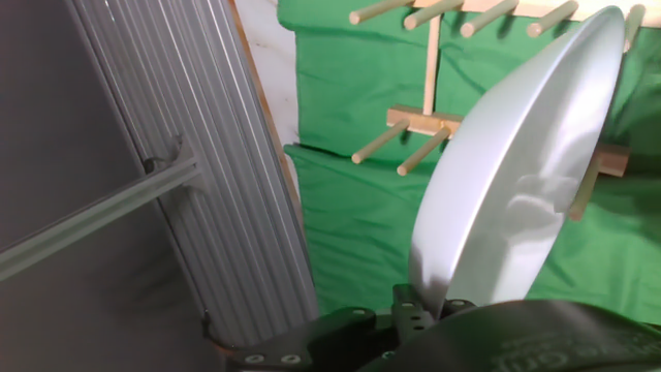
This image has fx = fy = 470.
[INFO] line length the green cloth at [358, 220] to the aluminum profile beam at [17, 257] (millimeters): 394
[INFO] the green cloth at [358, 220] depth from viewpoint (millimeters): 572
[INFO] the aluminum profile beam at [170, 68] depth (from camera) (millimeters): 657
